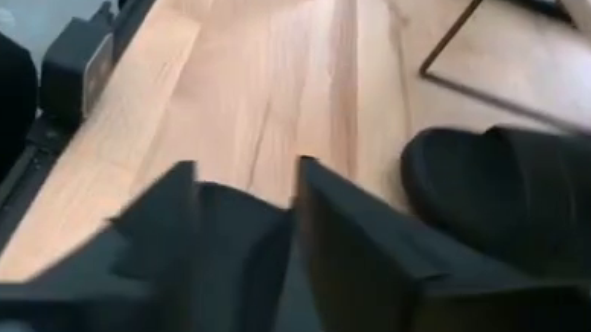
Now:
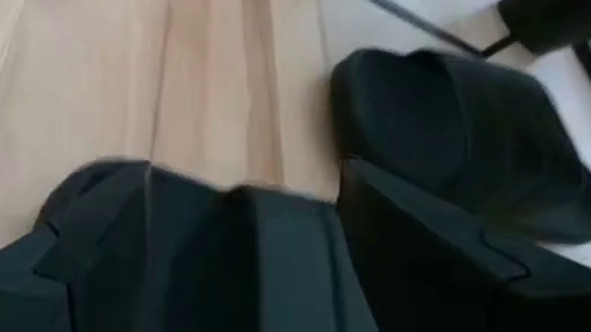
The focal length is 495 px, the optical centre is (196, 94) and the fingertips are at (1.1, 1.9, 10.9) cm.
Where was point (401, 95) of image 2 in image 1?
[467, 161]
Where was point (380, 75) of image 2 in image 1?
[442, 146]
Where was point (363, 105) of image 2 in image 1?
[421, 167]
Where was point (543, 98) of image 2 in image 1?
out of view
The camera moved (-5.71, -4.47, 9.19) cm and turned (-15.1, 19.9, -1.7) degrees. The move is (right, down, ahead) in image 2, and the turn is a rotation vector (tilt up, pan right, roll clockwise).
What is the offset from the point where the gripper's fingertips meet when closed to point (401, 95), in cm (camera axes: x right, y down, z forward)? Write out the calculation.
In image 1: (467, 161)
Lens distortion: small
With the camera's turn undone = (467, 161) rotated by (15.1, -19.9, 1.7) degrees = (272, 33)
Disparity in x = 272 - 401 = -129 px
Pixels from centre = 272 - 196 = 76 px
Depth = (focal length * move right - pixels from centre * move ahead) / disparity = (495 * (-5.71) - 76 * 9.19) / (-129) = (-2826.45 - 698.44) / (-129) = -3524.89 / (-129) = 27.3 cm
Right of the camera = (x - centre x) * depth / focal length = (401 - 196) * 27.3 / 495 = 11.3 cm
Down from the camera = (y - centre y) * depth / focal length = (95 - 94) * 27.3 / 495 = 0.1 cm
From the fingertips = (right, down, depth) - fingertips = (11.3, 0.1, 27.3) - (1.1, 1.9, 10.9) = (10.2, -1.8, 16.4) cm
Between the fingers? no
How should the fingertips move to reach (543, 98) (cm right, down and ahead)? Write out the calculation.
In image 1: out of view, so can't triangulate
Depth by eye: about 29.0 cm
Right of the camera: about 20.6 cm
Down from the camera: about 0.2 cm
From the fingertips = (right, down, depth) - fingertips = (20.6, 0.2, 29.0) - (1.1, 1.9, 10.9) = (19.5, -1.7, 18.1) cm
Between the fingers? no
